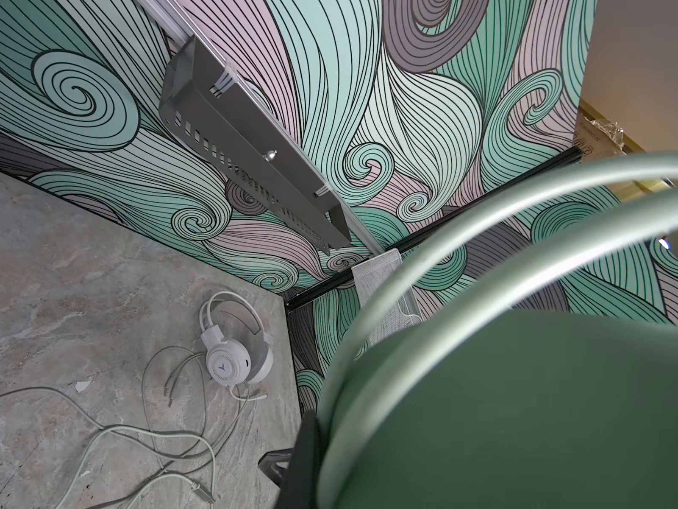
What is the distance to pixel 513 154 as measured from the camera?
0.760 m

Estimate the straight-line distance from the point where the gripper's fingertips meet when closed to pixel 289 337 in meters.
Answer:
0.900

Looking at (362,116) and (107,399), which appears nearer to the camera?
(107,399)

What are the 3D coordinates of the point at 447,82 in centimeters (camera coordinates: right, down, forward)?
(20.4, -30.5, 56.5)

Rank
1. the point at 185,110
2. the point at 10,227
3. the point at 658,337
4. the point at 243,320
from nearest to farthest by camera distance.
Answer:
the point at 658,337
the point at 185,110
the point at 10,227
the point at 243,320

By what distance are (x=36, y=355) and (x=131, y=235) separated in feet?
0.907

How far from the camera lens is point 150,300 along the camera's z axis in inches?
22.48

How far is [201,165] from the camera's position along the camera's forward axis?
1.861 feet

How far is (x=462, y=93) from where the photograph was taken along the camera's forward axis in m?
0.592

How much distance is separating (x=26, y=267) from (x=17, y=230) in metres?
0.061

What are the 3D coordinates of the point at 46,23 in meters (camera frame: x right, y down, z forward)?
(-0.379, -0.281, 0.354)

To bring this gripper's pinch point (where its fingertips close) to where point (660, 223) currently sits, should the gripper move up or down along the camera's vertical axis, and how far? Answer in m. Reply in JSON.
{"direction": "up", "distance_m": 0.059}

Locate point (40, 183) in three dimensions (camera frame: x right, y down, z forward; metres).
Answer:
(-0.547, -0.122, 0.493)

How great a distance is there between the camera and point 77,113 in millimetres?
438

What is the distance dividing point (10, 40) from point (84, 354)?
42.1 cm

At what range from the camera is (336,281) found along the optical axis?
1.009 metres

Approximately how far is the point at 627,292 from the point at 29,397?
1.087 m

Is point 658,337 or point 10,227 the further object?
point 10,227

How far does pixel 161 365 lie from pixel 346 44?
0.632m

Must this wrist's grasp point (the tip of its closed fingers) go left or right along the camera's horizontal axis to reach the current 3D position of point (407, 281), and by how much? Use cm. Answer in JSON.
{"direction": "right", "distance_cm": 2.5}

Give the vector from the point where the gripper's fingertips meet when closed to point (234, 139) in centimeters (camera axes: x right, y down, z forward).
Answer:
(-13.2, -19.4, 27.6)

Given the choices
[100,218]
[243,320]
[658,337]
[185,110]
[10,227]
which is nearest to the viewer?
[658,337]

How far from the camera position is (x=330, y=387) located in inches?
3.29

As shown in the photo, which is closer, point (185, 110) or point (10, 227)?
point (185, 110)

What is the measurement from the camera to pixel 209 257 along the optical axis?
0.768 meters

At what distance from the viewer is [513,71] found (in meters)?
0.584

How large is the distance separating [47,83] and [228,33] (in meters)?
0.275
